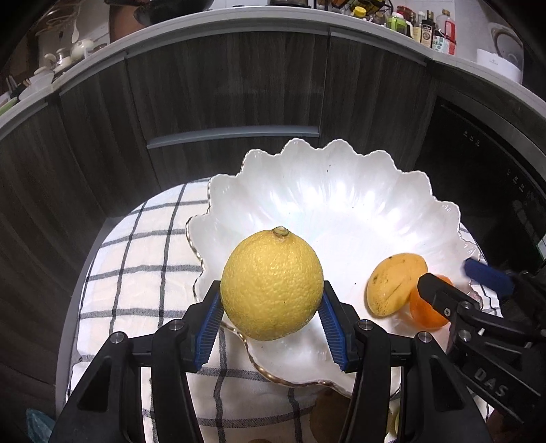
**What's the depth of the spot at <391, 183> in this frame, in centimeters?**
I'd estimate 24.2 cm.

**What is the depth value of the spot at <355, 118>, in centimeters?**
It's roughly 56.6 cm from the lens.

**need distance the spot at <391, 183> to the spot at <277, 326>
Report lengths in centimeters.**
I get 24.8 cm.

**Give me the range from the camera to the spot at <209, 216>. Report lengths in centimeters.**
I'd say 18.3 cm.

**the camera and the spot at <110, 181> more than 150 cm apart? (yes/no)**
No

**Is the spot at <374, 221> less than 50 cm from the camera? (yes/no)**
Yes

